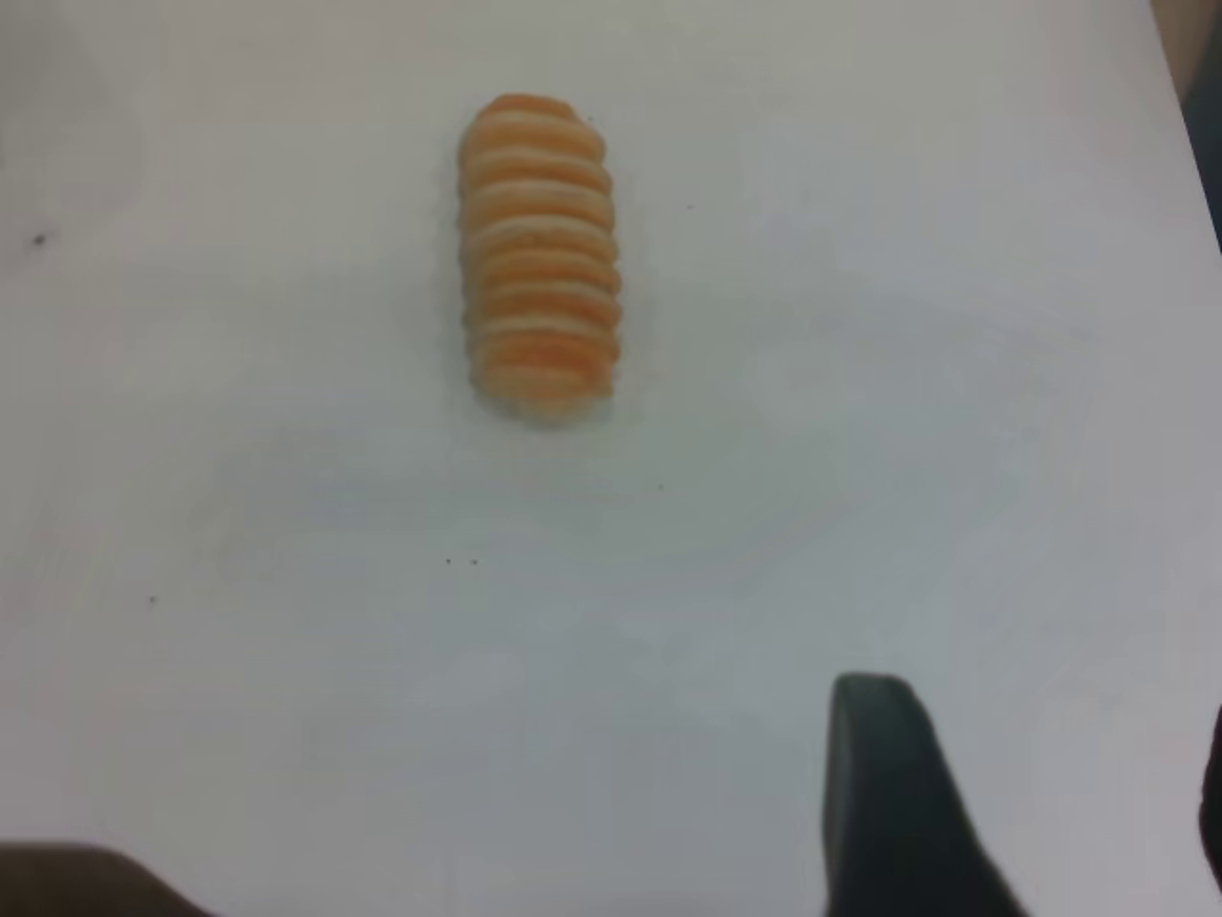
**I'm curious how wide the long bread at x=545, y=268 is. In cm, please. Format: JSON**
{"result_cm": 6.4}

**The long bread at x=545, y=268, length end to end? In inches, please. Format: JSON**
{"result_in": 5.7}

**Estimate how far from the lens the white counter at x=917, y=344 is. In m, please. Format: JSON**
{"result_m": 0.500}

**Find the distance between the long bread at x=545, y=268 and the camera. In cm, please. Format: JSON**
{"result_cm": 45.6}

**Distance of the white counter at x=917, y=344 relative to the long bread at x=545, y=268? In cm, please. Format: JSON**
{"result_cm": 16.6}

